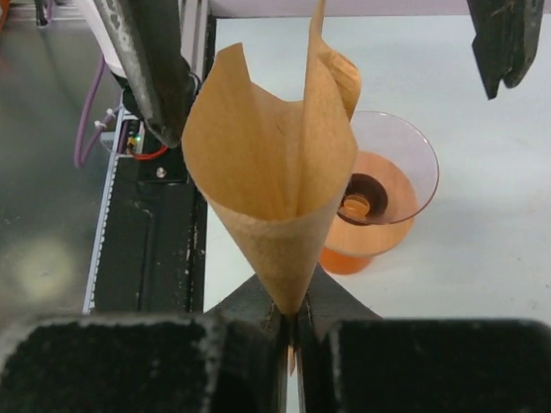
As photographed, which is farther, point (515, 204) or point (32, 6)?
point (32, 6)

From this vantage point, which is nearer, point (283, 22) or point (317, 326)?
point (317, 326)

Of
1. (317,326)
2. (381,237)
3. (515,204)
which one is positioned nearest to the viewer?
(317,326)

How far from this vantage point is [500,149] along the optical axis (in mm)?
585

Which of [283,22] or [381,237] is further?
[283,22]

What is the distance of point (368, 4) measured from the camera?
769 millimetres

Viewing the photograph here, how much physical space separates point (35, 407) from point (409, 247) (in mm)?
532

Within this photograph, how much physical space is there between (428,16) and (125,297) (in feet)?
2.337

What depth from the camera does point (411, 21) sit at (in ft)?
2.330

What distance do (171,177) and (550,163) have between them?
57.5 cm

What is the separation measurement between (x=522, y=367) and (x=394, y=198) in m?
0.380

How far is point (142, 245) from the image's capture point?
53.1 centimetres

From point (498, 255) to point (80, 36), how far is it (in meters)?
0.784

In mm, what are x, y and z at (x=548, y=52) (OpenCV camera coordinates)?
(496, -279, 671)

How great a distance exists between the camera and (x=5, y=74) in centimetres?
67.6

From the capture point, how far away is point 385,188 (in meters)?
0.405

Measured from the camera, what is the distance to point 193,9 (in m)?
0.736

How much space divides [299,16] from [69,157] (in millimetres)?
474

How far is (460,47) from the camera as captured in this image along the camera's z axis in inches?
26.76

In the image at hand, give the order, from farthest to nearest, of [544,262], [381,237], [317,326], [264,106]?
[544,262] → [381,237] → [264,106] → [317,326]

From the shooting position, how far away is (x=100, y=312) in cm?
49.4

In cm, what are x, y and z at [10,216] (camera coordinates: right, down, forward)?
(-37.3, 1.4, 56.0)

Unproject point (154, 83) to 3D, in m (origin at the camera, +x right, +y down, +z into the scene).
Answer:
(-0.029, -0.029, 0.093)
